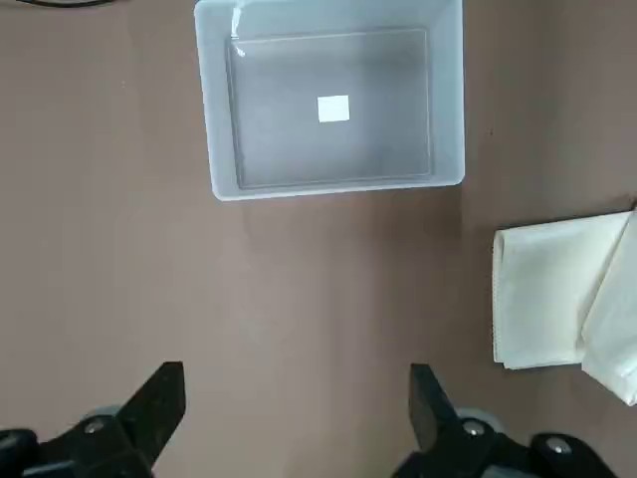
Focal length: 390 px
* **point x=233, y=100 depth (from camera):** 57 centimeters
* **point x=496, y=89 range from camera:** 57 centimeters
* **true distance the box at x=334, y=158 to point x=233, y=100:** 17 centimeters
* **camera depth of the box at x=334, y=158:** 59 centimeters
